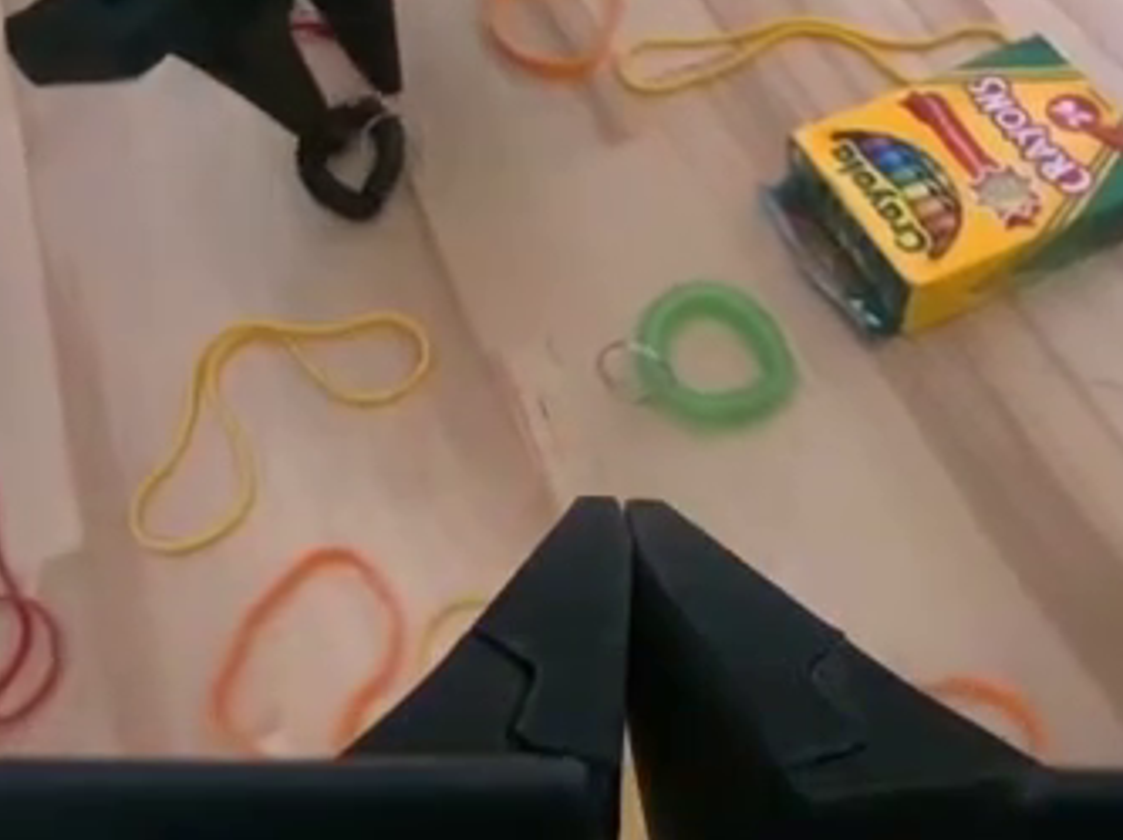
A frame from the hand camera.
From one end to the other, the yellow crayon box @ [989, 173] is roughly 11 centimetres.
